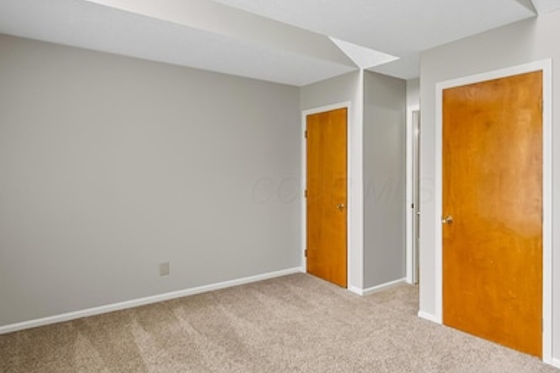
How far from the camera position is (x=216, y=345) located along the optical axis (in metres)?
2.92

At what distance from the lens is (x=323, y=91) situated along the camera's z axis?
4403mm

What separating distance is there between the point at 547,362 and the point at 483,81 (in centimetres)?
201

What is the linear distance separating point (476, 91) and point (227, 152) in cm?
264

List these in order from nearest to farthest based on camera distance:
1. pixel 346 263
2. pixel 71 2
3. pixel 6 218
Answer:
pixel 71 2
pixel 6 218
pixel 346 263

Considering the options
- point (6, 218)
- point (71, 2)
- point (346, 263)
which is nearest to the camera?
point (71, 2)

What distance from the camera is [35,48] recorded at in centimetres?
344

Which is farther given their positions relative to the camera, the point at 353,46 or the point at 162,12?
the point at 353,46

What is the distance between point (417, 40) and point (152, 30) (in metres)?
2.02

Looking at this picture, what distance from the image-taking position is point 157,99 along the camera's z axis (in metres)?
3.93

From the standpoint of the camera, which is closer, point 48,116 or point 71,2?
point 71,2

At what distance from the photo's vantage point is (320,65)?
148 inches

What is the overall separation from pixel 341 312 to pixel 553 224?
6.29 feet

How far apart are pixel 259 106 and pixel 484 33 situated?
8.43 feet

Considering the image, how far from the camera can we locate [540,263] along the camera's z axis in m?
2.30

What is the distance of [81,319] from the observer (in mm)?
3596

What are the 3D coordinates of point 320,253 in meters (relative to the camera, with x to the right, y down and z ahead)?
(0.52, 0.80, 4.50)

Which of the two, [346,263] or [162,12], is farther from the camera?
[346,263]

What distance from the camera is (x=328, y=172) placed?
4343 millimetres

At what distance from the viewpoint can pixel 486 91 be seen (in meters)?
2.60

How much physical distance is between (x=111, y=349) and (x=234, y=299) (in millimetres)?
1231

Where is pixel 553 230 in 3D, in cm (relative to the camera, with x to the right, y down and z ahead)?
(180, 29, 223)

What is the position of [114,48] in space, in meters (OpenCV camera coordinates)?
(-1.37, -1.19, 3.54)
